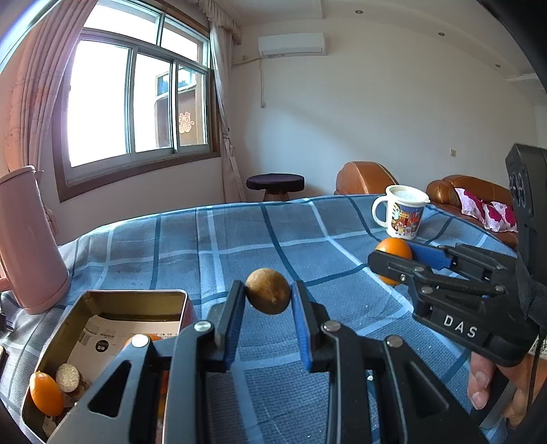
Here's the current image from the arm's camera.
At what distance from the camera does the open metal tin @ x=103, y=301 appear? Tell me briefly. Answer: That's 18.0 centimeters.
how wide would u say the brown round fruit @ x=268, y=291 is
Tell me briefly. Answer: That'd be about 2.9 centimeters.
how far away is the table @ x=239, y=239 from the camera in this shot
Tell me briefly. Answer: 35.6 centimeters or so.
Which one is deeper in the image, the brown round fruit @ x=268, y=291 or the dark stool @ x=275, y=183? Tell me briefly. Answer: The dark stool, I'd say.
